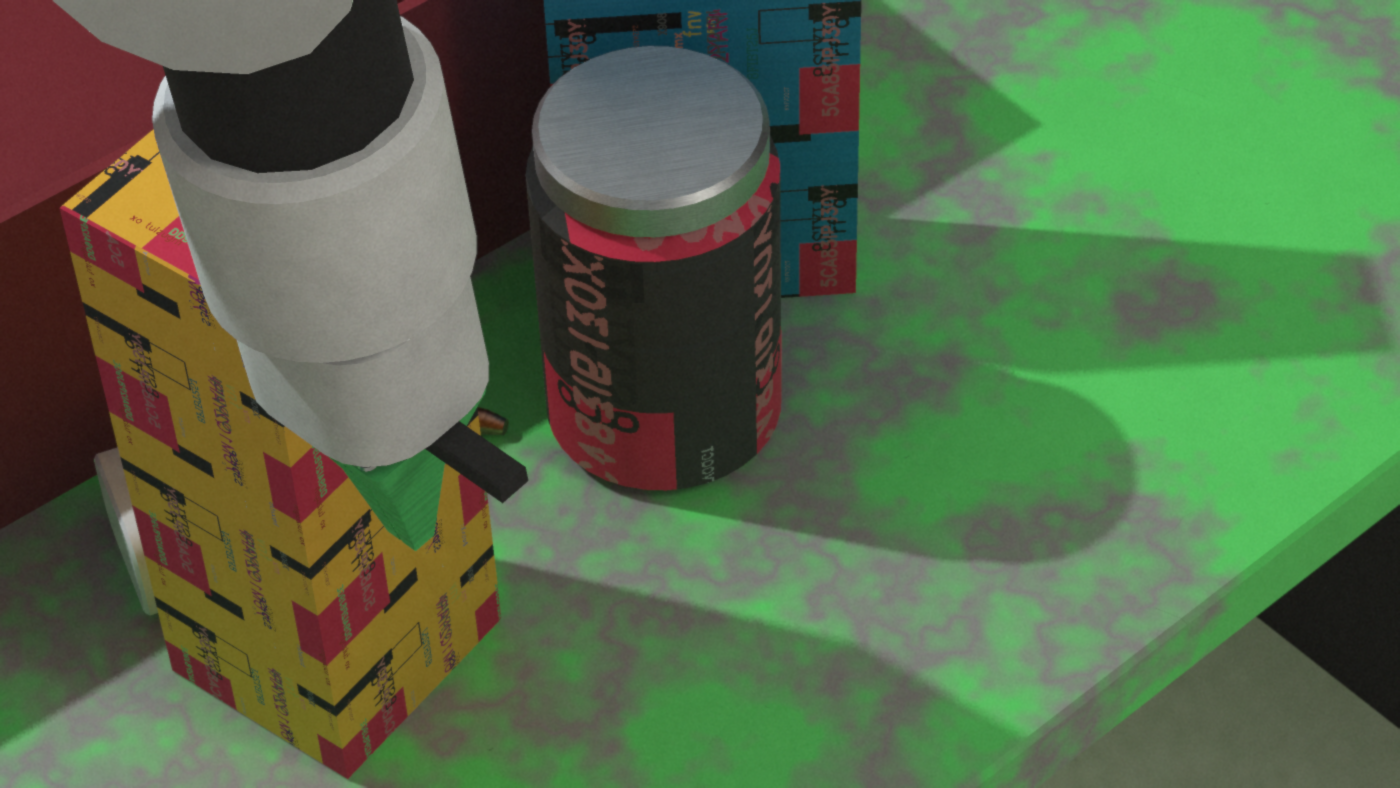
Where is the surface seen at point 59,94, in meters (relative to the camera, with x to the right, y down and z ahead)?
(-0.228, -0.107, 1.134)

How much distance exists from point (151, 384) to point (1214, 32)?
462 mm

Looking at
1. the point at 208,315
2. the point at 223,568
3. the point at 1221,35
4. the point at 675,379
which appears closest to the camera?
the point at 208,315

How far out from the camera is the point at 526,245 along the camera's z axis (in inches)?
42.61

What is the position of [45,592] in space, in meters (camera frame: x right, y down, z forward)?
(-0.203, 0.061, 0.987)

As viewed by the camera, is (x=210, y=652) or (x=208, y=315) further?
(x=210, y=652)

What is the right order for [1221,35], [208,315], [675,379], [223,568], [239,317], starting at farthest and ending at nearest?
[1221,35], [675,379], [223,568], [208,315], [239,317]

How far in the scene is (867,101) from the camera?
1.126m

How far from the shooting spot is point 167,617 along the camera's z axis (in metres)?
0.941

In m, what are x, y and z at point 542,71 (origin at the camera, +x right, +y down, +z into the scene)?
(-0.051, -0.105, 1.042)

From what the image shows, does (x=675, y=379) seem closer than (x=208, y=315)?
No

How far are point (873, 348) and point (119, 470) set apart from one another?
249mm

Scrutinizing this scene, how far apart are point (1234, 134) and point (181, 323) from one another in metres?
0.440

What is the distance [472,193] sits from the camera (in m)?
1.056

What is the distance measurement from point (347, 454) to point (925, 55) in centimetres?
47.7

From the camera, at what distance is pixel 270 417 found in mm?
820

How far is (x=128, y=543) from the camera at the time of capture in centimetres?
95.3

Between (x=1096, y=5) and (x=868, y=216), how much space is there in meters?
0.137

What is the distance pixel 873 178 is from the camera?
3.609 feet

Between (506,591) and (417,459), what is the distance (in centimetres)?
25.4

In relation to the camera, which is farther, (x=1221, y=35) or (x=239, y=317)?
(x=1221, y=35)

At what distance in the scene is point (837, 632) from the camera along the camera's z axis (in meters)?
0.969

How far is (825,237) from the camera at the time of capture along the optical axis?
3.419 feet
